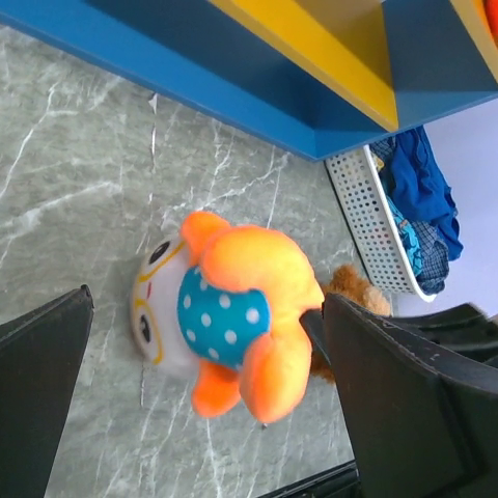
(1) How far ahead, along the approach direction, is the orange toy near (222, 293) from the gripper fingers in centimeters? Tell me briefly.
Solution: About 5.7 cm.
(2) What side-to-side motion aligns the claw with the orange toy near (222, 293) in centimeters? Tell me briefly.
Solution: About 0.5 cm right.
